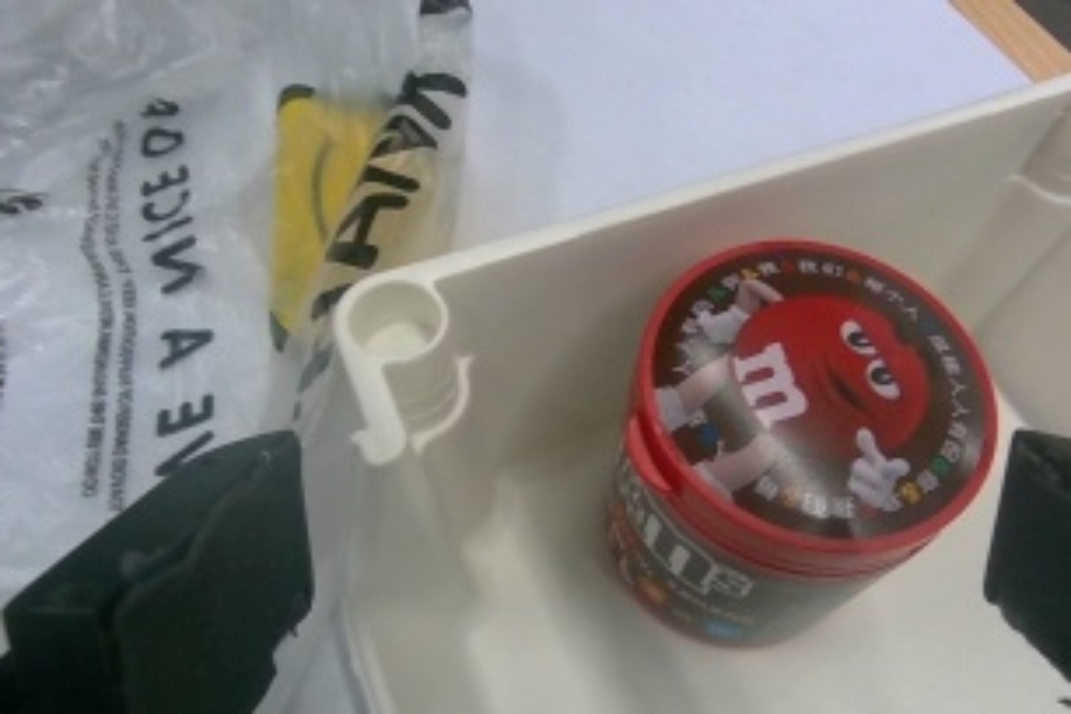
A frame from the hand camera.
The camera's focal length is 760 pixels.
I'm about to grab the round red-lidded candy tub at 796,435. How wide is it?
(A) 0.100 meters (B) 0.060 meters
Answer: (B)
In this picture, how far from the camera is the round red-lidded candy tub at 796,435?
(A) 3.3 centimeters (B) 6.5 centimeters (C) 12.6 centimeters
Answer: (C)
